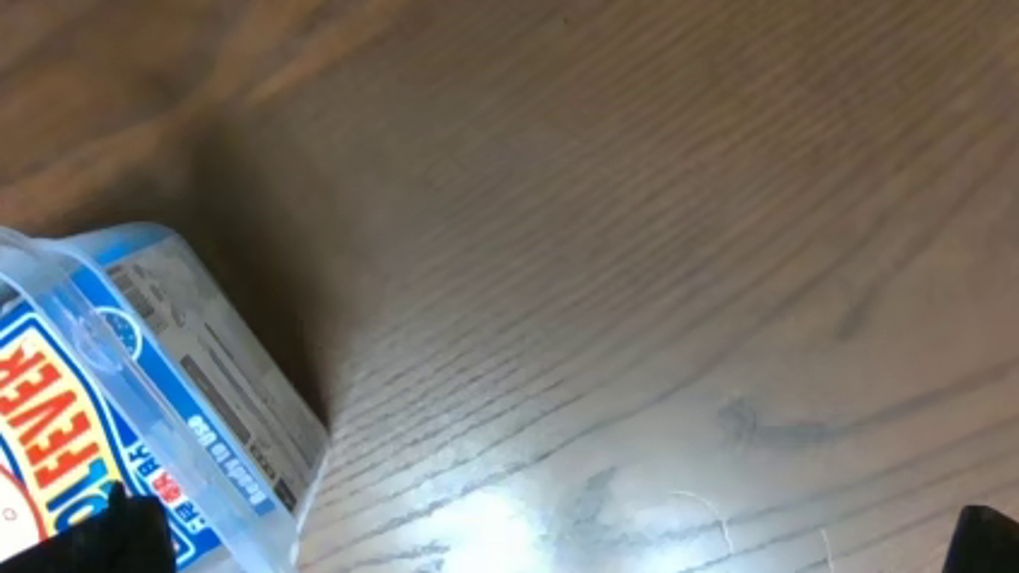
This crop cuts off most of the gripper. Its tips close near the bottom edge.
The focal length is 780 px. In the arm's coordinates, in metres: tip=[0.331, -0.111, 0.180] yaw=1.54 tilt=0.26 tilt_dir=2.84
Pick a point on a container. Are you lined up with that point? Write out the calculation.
Container: at (10, 340)
Going straight down, the gripper lands at: (522, 278)
Gap right in the picture ~ -0.151 m
Gap up in the picture ~ -0.008 m
Picture right, in the arm's axes = (cos(yaw), sin(yaw)) = (cos(1.54), sin(1.54)) = (0.031, 1.000)
Picture up, in the arm's axes = (-sin(yaw), cos(yaw)) = (-1.000, 0.031)
Move = gap right * picture right + gap up * picture up = -0.151 * (0.031, 1.000) + (-0.008) * (-1.000, 0.031) = (0.003, -0.151) m
New position = tip + move = (0.331, -0.111) + (0.003, -0.151) = (0.334, -0.262) m
Length of the move = sqrt(0.003**2 + (-0.151)**2) = 0.151 m
Lined up (within 0.02 m)? 0.151 >= 0.02, so no
